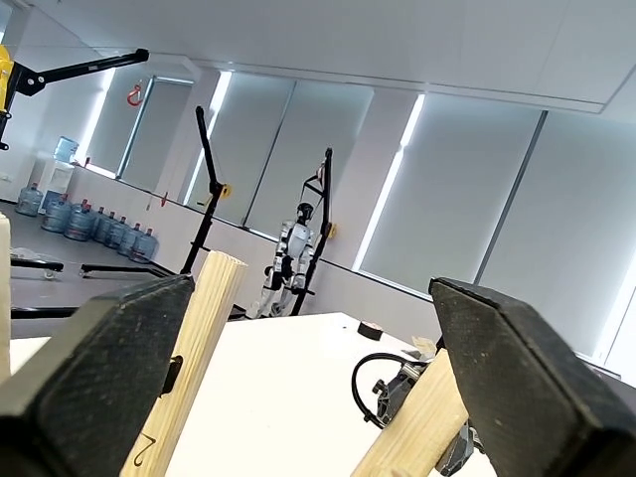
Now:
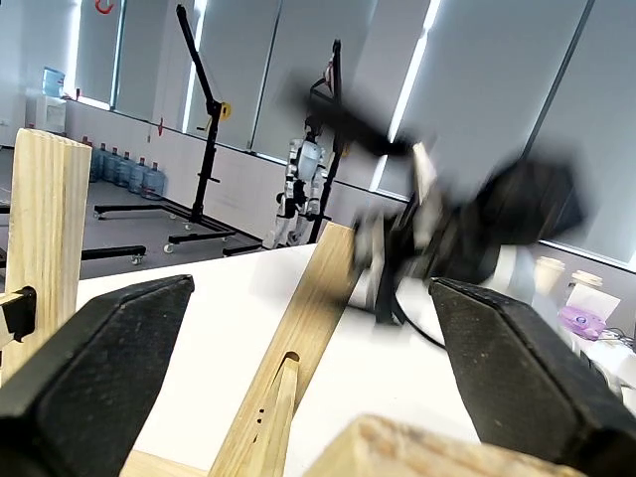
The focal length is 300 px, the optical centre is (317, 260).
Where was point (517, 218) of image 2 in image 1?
hidden
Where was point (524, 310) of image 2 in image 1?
on the gripper
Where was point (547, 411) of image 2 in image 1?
on the gripper
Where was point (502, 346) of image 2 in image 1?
on the gripper
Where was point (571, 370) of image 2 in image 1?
on the gripper
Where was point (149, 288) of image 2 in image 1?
on the gripper
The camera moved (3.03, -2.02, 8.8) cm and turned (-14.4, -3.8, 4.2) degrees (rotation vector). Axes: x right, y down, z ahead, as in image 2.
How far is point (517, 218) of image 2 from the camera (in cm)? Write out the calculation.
Same point in image 1: hidden, so can't triangulate
Depth by eye ≈ 18.0 cm
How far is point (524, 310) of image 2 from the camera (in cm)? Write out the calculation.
Same point in image 1: it moves with the camera, so can't triangulate
Depth by eye ≈ 6.8 cm
